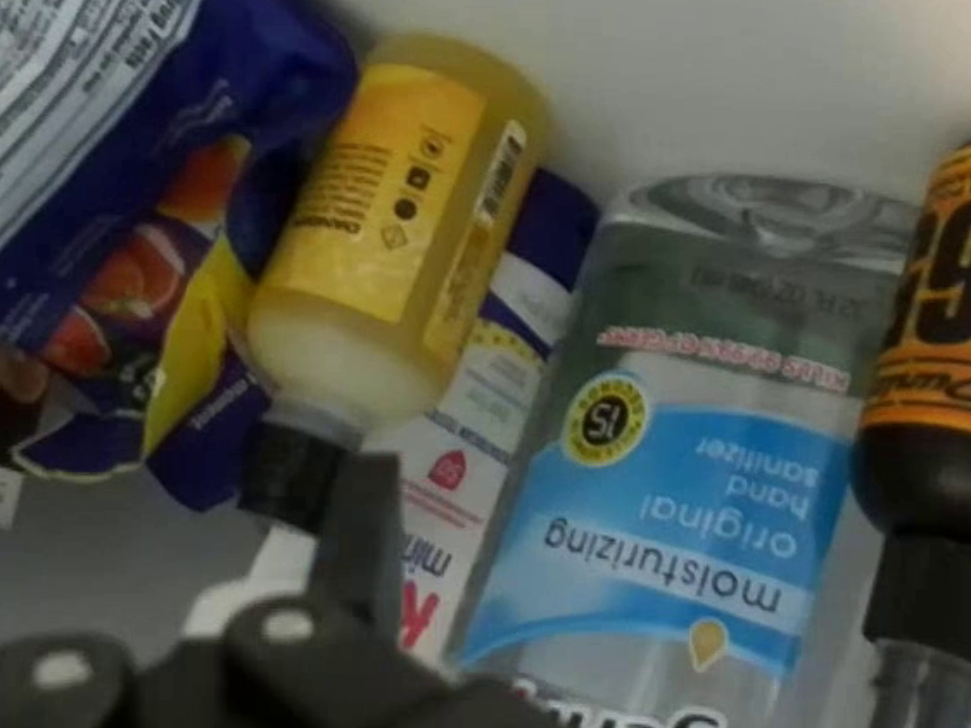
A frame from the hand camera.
Planning a pinch grasp: is the yellow bottle narrower than the 1 inch finger gap?
No

Can u tell how long the yellow bottle is
Measure in inches.
About 4.4 inches

